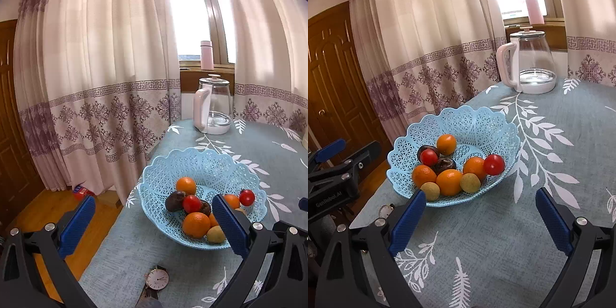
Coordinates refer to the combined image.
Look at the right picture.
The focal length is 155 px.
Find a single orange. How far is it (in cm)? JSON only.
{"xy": [446, 144], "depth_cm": 27.0}
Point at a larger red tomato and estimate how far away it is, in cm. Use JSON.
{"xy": [494, 164], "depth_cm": 20.2}
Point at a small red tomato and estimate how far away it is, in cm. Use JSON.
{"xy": [429, 157], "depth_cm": 22.7}
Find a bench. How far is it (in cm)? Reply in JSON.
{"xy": [594, 183], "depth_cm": 18.0}
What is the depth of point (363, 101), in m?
1.27
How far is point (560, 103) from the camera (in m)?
0.35
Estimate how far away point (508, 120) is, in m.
0.34
